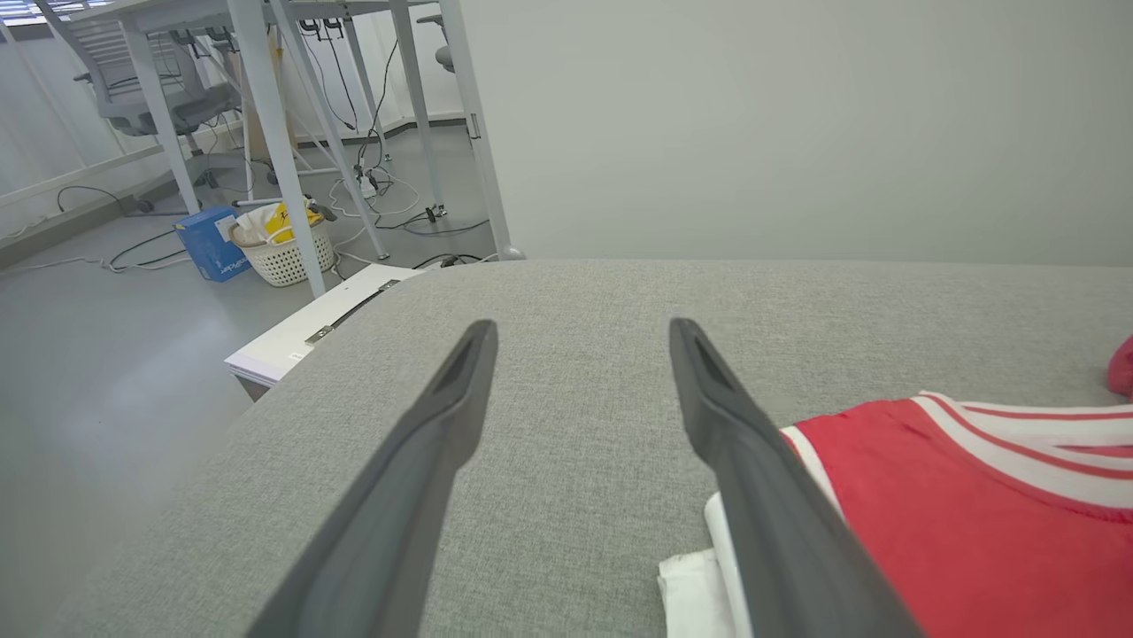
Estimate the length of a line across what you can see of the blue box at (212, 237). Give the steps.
Actual size ~ 21.4 cm
Endpoints: (202, 211), (229, 277)
Apparent size = sqrt((229 - 202)**2 + (277 - 211)**2) = 71 px
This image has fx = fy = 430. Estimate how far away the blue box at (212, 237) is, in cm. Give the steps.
Distance = focal length * actual size / apparent size = 430 * 21.4 / 71 = 129.6 cm
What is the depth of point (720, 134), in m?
0.531
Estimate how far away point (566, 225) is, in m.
0.668
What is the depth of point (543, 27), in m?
0.517
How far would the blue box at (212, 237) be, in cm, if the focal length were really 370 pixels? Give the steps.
Distance = focal length * actual size / apparent size = 370 * 21.4 / 71 = 111.5 cm
